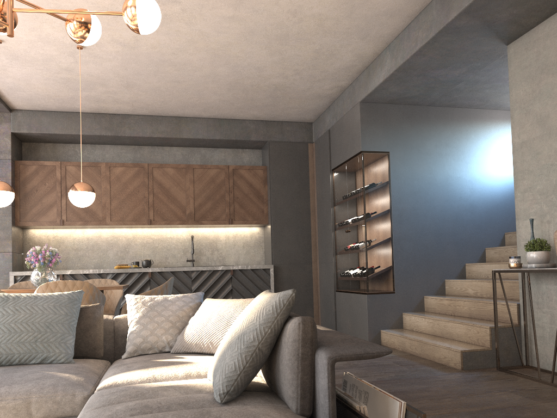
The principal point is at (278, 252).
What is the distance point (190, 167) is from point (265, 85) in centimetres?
177

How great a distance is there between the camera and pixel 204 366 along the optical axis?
2500 millimetres

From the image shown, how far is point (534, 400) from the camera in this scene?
9.88ft

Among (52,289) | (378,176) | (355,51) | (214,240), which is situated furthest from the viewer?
(214,240)

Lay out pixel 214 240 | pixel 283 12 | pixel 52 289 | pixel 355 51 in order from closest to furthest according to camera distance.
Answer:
pixel 52 289 < pixel 283 12 < pixel 355 51 < pixel 214 240

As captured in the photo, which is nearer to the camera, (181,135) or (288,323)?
(288,323)

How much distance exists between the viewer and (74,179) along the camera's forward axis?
648 cm

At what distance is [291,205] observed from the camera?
22.9ft

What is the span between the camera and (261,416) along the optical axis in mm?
1600

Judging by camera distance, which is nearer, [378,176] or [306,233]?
[378,176]

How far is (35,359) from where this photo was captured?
104 inches

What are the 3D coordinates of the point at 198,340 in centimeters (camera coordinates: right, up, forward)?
(-47, -51, 280)

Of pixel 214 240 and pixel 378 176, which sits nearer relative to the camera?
pixel 378 176

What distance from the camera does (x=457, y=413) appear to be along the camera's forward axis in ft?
9.12

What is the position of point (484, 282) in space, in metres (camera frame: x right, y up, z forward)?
(2.11, -0.30, 4.93)

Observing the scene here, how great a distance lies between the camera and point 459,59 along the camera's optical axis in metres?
4.43

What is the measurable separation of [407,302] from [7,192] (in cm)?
423

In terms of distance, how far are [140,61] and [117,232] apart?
2.74 m

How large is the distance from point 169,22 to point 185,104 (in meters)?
2.06

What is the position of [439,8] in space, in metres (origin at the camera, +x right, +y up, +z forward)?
(1.30, 1.97, 3.87)

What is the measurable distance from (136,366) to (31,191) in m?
4.77

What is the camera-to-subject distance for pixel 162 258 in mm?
7037

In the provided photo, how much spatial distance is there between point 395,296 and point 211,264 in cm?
292
